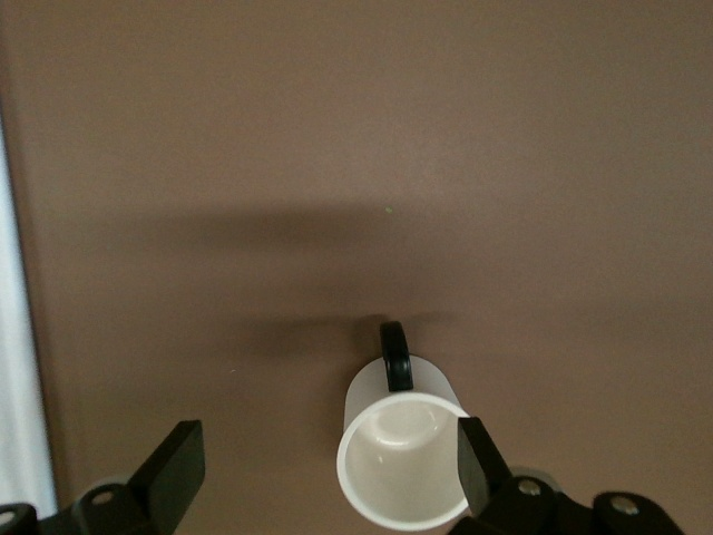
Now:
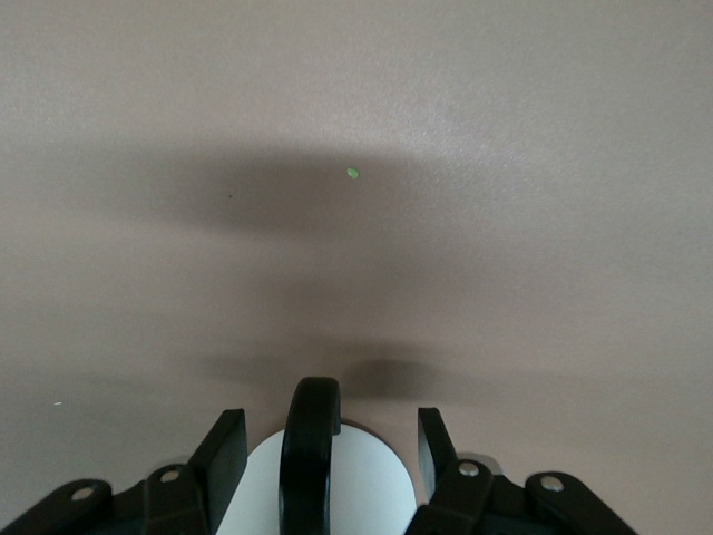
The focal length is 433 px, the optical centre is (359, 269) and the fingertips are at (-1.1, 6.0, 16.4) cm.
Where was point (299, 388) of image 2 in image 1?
[383, 327]
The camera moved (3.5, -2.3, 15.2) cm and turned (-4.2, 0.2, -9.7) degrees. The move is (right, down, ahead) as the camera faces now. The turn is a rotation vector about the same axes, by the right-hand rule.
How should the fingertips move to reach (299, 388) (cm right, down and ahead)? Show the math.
In image 1: (383, 327)
Lens distortion: small
With the camera's turn undone = (383, 327) rotated by (4.2, -0.2, 9.7) degrees = (374, 298)
Parallax in y = 298 - 388 = -90 px
Pixels from centre = 298 - 269 = 29 px
Depth = (focal length * move down - pixels from centre * move ahead) / parallax = (433 * (-2.3) - 29 * 15.2) / (-90) = (-995.9 - 440.8) / (-90) = -1436.7 / (-90) = 16.0 cm
Right of the camera = (x - centre x) * depth / focal length = (299 - 359) * 16.0 / 433 = -2.2 cm
Down from the camera = (y - centre y) * depth / focal length = (388 - 269) * 16.0 / 433 = 4.4 cm
Offset = (right, down, depth) - fingertips = (-2.2, 4.4, 16.0) - (-1.1, 6.0, 16.4) = (-1.1, -1.6, -0.4) cm
If I closed now, would that point be between the fingertips? maybe
